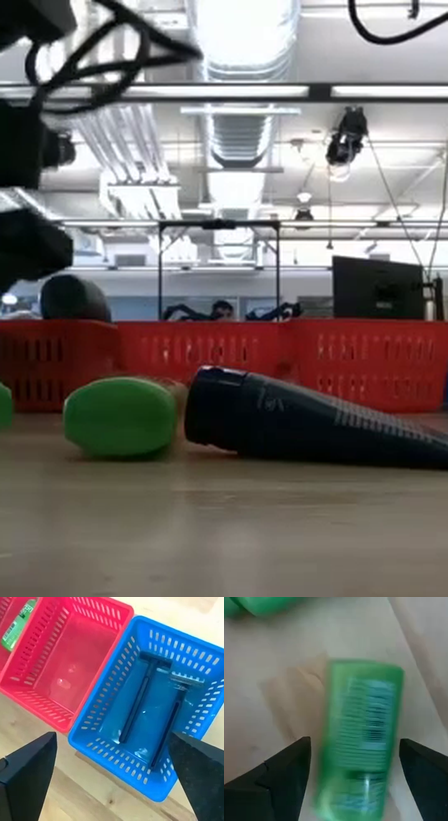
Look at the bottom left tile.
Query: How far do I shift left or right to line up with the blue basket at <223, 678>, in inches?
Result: 4.5 inches to the right
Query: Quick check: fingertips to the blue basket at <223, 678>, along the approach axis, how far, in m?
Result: 0.103 metres
